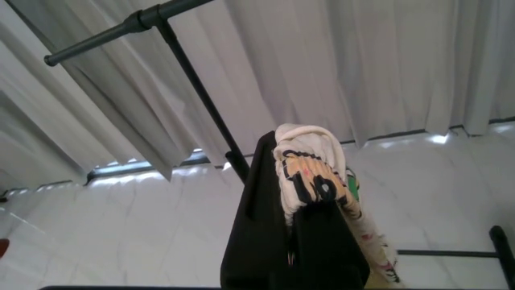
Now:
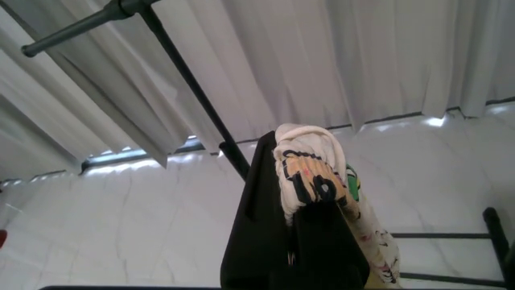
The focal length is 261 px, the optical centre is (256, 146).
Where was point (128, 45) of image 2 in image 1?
[140, 60]
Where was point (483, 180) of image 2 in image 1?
[488, 198]
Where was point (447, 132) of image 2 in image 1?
[450, 149]
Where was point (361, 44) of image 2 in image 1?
[364, 62]
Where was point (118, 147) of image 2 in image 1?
[124, 159]
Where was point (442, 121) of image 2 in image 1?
[445, 138]
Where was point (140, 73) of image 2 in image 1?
[149, 87]
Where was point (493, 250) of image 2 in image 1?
[501, 270]
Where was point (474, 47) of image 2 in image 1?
[474, 66]
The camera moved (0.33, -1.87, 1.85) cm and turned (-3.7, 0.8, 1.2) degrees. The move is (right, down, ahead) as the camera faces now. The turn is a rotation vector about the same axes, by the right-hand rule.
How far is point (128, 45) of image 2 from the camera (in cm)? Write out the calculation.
Match in image 1: (140, 60)
Lens distortion: small
Corrected for the turn = (140, 60) rotated by (3.7, -0.8, -1.2) degrees = (131, 43)
Parallax in x = 131 - 128 = 3 px, too small to triangulate
Depth ≈ 125.3 cm
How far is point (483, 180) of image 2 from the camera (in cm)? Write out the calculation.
Match in image 1: (488, 198)
Lens distortion: small
Corrected for the turn = (488, 198) rotated by (3.7, -0.8, -1.2) degrees = (480, 175)
Parallax in y = 175 - 180 = -5 px, too small to triangulate
Depth ≈ 109.6 cm
